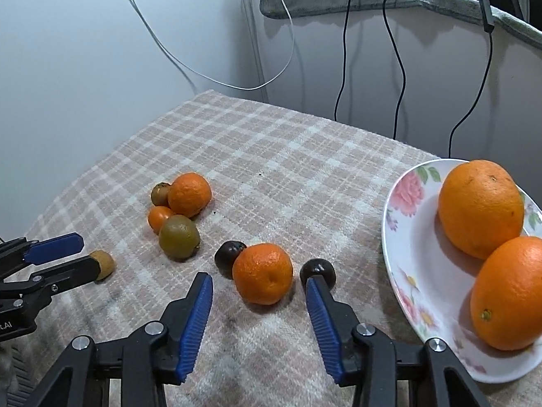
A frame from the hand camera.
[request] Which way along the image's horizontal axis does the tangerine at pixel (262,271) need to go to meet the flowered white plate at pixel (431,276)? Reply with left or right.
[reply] right
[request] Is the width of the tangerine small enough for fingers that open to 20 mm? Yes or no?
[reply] No.
